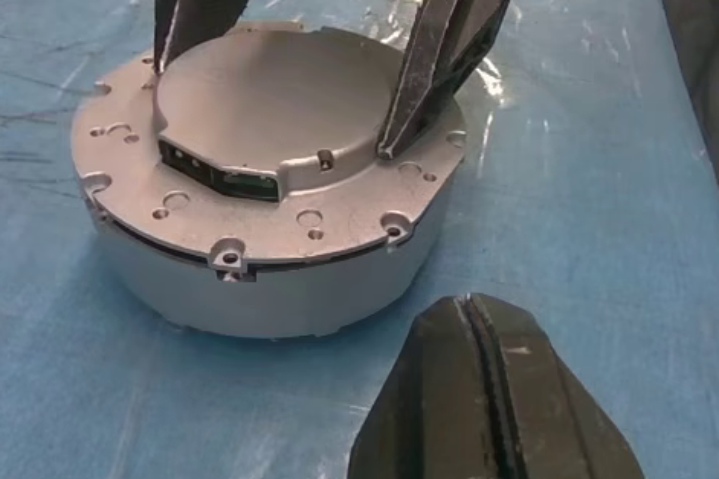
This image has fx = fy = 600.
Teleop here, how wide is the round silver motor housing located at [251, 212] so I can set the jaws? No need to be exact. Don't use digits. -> Eighty millimetres
